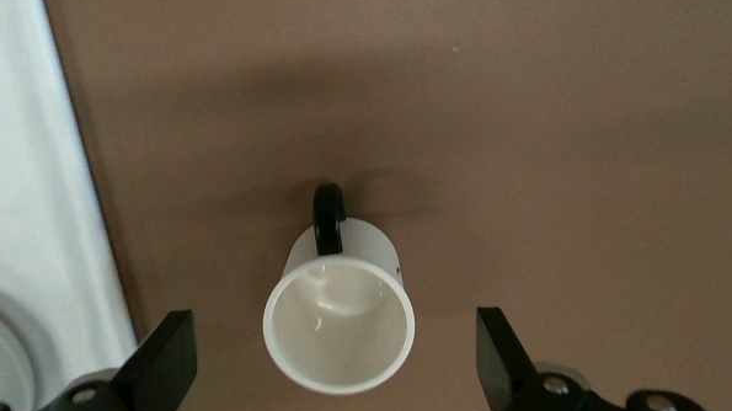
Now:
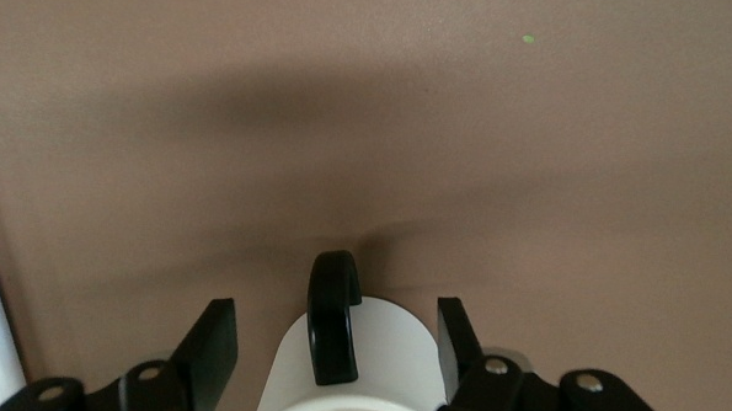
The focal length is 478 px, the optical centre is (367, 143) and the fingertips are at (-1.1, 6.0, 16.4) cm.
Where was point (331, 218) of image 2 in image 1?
[326, 165]
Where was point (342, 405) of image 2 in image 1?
[333, 263]
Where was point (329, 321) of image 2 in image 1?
[325, 222]
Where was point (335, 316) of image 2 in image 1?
[329, 217]
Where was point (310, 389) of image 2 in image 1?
[314, 257]
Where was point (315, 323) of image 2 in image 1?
[317, 221]
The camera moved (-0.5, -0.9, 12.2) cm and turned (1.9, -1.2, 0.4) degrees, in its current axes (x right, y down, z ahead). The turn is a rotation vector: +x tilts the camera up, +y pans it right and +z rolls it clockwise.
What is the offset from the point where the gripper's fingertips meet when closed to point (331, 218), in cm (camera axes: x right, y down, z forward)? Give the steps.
Match in image 1: (326, 165)
Lens distortion: small
Corrected for the turn = (326, 165) rotated by (-1.9, 1.2, -0.4) degrees = (336, 181)
Shift in y = 181 - 218 = -37 px
Pixels from centre = 181 - 143 = 38 px
Depth = (focal length * move down - pixels from centre * move ahead) / shift = (478 * (-0.9) - 38 * 12.2) / (-37) = (-430.2 - 463.6) / (-37) = -893.8 / (-37) = 24.2 cm
Right of the camera = (x - centre x) * depth / focal length = (331 - 367) * 24.2 / 478 = -1.8 cm
Down from the camera = (y - centre y) * depth / focal length = (218 - 143) * 24.2 / 478 = 3.8 cm
Offset = (right, down, depth) - fingertips = (-1.8, 3.8, 24.2) - (-1.1, 6.0, 16.4) = (-0.7, -2.2, 7.8) cm
Would closing now pinch that exact spot? no
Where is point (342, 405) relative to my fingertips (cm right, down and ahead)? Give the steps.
Match in image 1: (333, 263)
Lens distortion: small
Corrected for the turn = (333, 263) rotated by (-1.9, 1.2, -0.4) degrees = (344, 280)
Shift in y = 280 - 405 = -125 px
Pixels from centre = 280 - 143 = 137 px
Depth = (focal length * move down - pixels from centre * move ahead) / shift = (478 * (-0.9) - 137 * 12.2) / (-125) = (-430.2 - 1671.4) / (-125) = -2101.6 / (-125) = 16.8 cm
Right of the camera = (x - centre x) * depth / focal length = (342 - 367) * 16.8 / 478 = -0.9 cm
Down from the camera = (y - centre y) * depth / focal length = (405 - 143) * 16.8 / 478 = 9.2 cm
Offset = (right, down, depth) - fingertips = (-0.9, 9.2, 16.8) - (-1.1, 6.0, 16.4) = (0.2, 3.2, 0.4) cm
Would closing now pinch that exact spot? no
